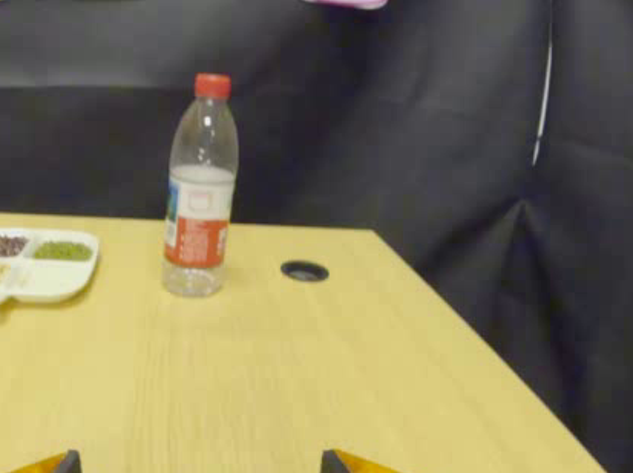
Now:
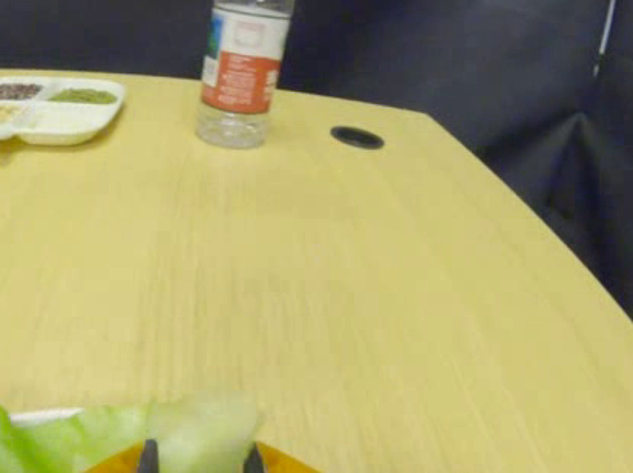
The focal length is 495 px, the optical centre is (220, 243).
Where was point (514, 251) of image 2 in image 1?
[442, 365]
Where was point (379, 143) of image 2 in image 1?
[324, 273]
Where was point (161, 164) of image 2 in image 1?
[135, 318]
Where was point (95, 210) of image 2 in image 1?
[84, 364]
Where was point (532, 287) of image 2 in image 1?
[455, 396]
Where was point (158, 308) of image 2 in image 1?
[141, 447]
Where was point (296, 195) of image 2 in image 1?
[249, 337]
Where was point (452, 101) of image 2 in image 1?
[399, 208]
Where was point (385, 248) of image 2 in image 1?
[323, 380]
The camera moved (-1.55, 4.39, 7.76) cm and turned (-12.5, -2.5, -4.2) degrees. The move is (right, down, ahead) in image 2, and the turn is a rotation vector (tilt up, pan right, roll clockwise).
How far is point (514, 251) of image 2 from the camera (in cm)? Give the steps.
In image 1: (442, 365)
Lens distortion: too large to triangulate
Depth ≈ 32.8 cm
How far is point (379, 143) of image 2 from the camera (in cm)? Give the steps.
In image 1: (324, 273)
Lens distortion: too large to triangulate
Depth ≈ 48.4 cm
